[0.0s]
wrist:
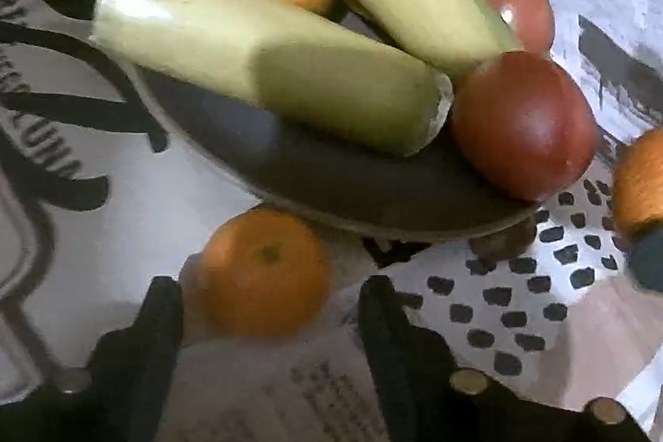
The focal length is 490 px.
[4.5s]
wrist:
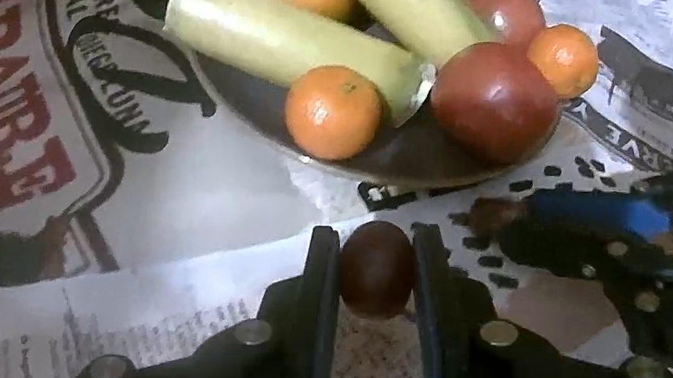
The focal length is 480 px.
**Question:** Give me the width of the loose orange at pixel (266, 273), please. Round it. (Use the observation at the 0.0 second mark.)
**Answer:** 0.03 m.

